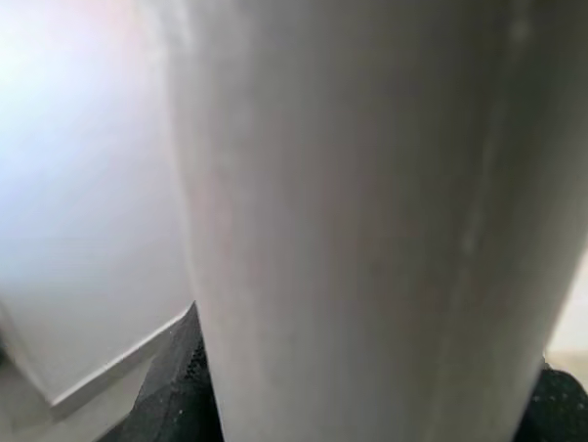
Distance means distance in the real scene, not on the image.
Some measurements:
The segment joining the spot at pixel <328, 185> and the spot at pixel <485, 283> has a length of one inch.
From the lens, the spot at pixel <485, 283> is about two inches away.
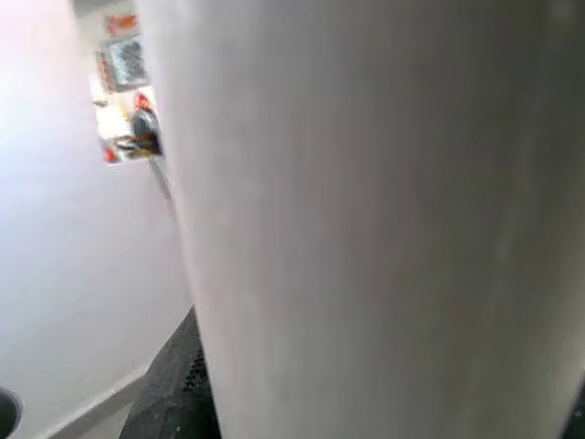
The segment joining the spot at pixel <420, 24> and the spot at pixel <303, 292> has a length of one inch.
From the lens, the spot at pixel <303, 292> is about two inches away.
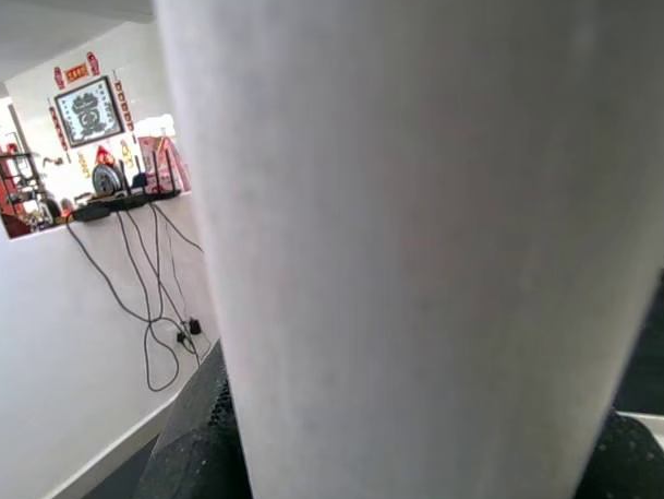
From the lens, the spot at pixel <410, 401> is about two inches away.
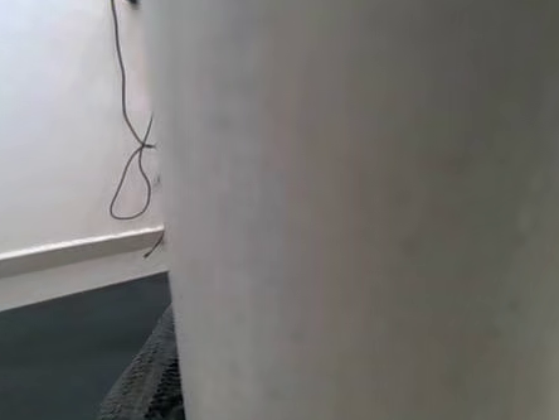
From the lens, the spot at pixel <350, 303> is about two inches away.
